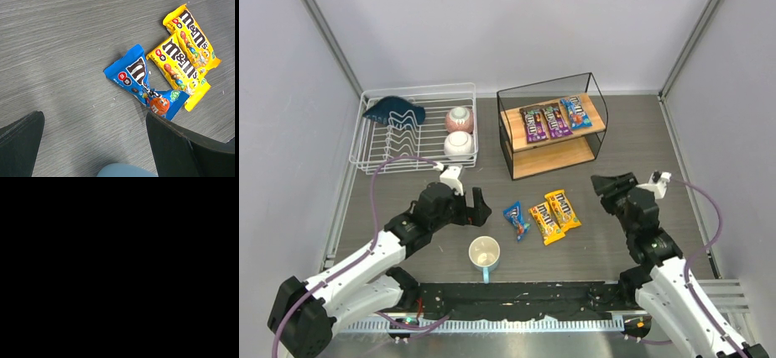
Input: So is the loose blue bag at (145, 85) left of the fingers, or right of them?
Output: right
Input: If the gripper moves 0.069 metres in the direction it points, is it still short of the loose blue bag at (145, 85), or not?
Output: yes
